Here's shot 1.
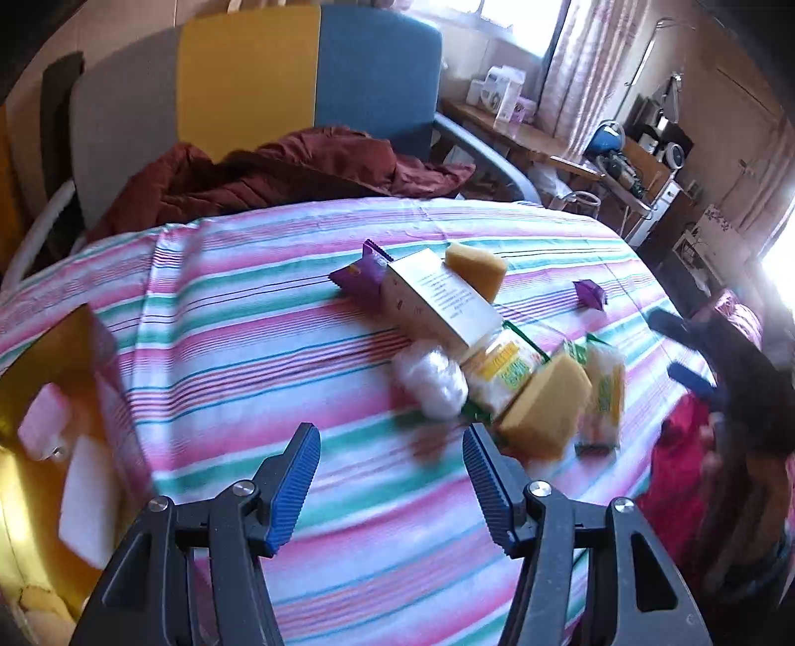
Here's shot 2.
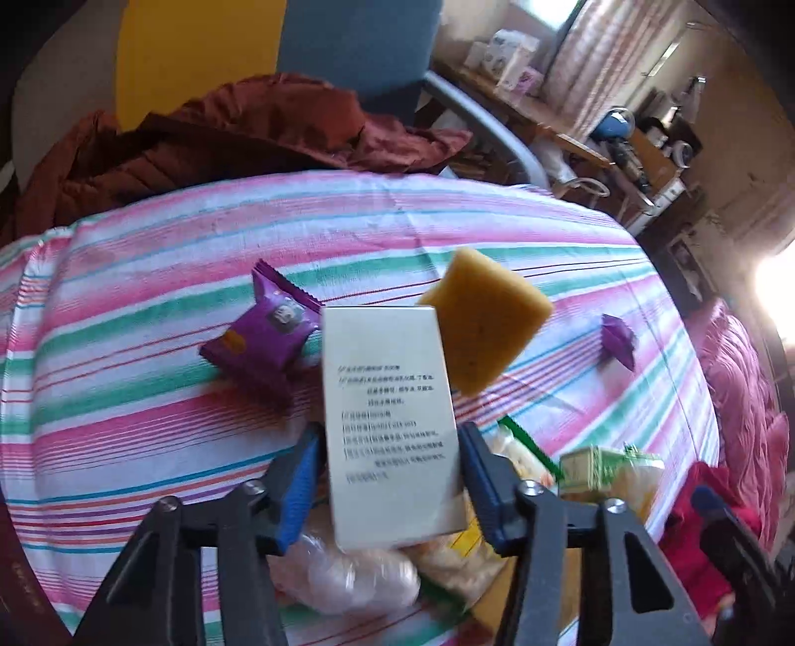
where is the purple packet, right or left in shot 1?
Right.
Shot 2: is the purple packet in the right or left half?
Left.
